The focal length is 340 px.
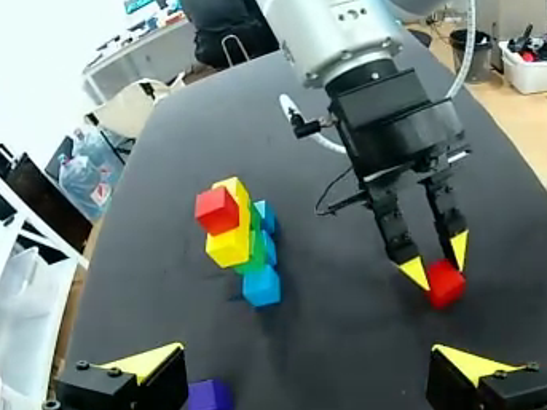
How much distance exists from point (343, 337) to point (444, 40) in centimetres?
259.3

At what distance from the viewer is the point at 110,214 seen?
58.9cm

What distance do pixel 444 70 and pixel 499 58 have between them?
1.598m

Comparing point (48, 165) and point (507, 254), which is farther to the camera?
point (48, 165)

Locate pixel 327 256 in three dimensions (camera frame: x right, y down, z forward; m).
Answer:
(0.059, 0.055, 0.359)

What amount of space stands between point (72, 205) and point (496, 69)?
9.356ft

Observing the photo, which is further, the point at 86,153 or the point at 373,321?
the point at 86,153

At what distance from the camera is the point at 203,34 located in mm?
1880

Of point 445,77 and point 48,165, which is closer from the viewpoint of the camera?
point 445,77

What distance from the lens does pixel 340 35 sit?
0.215 meters

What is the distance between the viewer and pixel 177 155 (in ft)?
2.065

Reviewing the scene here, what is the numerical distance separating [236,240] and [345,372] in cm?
15.6

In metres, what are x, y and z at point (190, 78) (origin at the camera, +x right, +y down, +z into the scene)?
(-0.833, -1.246, 3.095)

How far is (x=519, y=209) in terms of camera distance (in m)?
0.300

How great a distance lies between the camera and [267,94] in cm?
66.3

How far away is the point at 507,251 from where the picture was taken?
0.909 feet

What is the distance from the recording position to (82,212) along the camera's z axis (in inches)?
79.88
